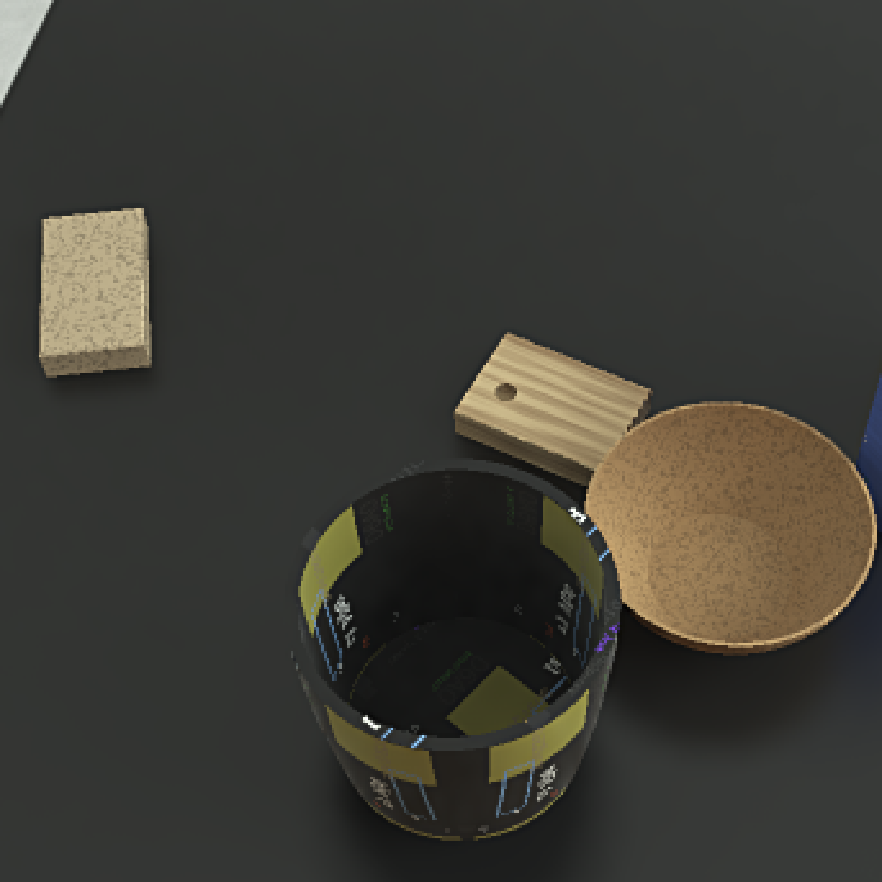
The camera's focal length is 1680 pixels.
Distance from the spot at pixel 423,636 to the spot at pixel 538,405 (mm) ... 101 mm
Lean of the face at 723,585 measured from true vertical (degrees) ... 90°
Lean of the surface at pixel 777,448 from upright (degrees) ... 27°
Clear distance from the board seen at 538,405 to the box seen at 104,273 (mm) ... 123 mm
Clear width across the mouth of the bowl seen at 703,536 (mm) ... 95 mm
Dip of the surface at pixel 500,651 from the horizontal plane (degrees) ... 0°
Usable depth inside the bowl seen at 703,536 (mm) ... 37 mm
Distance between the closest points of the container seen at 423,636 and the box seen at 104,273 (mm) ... 151 mm
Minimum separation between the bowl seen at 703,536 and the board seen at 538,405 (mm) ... 16 mm
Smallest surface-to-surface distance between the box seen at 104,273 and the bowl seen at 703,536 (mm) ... 188 mm
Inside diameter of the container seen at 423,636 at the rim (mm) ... 92 mm
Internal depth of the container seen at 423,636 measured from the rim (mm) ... 81 mm
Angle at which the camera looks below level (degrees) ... 54°
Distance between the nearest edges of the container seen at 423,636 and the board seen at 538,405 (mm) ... 60 mm
